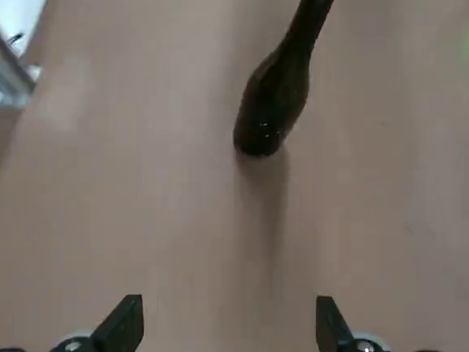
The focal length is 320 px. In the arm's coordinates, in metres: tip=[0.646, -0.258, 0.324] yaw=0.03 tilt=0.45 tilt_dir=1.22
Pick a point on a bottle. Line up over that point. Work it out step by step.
Bottle: pixel (276, 91)
Where the gripper would land: (207, 296)
Error right in the image ~ 0.069 m
Error up in the image ~ 0.244 m
Image right, in the arm's axes = (cos(yaw), sin(yaw)) = (cos(0.03), sin(0.03)) = (1.000, 0.030)
Image up, in the arm's axes = (-sin(yaw), cos(yaw)) = (-0.030, 1.000)
Move = error right * image right + error up * image up = 0.069 * (1.000, 0.030) + 0.244 * (-0.030, 1.000) = (0.062, 0.246) m
Goal = tip + move = (0.646, -0.258) + (0.062, 0.246) = (0.708, -0.012) m
Length of the move = sqrt(0.062**2 + 0.246**2) = 0.254 m
Lined up before the move (within 0.02 m)? 0.254 >= 0.02, so no
